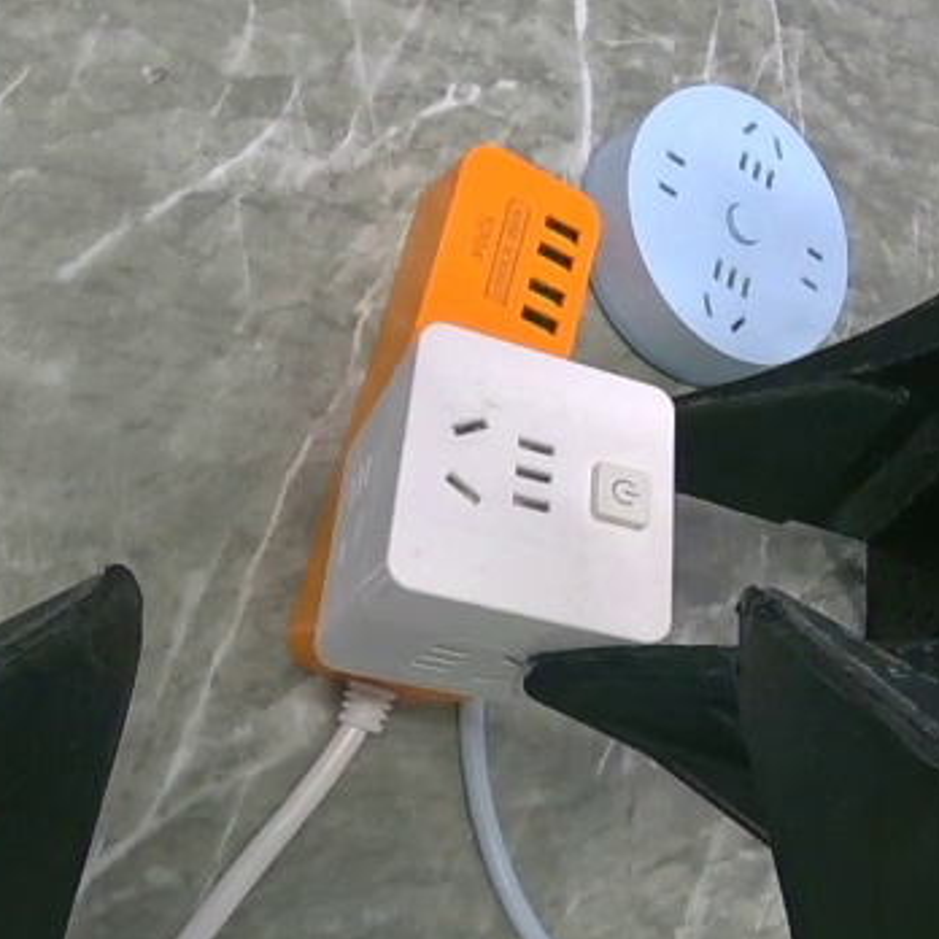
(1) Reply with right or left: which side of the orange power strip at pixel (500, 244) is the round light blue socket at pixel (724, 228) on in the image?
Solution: right
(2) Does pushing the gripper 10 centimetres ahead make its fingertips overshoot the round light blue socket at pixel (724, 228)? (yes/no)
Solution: no
